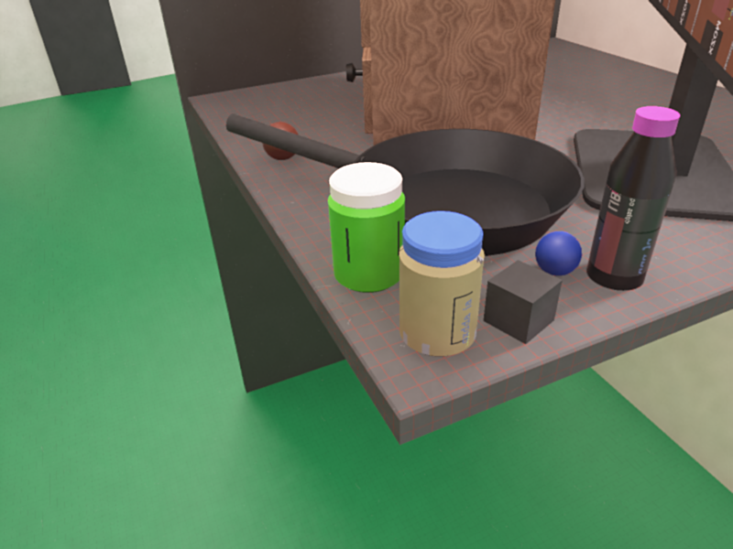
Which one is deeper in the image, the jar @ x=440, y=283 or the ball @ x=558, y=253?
the ball
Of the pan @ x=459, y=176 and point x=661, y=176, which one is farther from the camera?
the pan @ x=459, y=176
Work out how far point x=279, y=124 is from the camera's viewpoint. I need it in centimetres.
72.0 cm
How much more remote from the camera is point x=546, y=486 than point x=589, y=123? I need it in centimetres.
33.6 cm
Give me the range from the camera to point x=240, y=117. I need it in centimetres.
67.3 cm
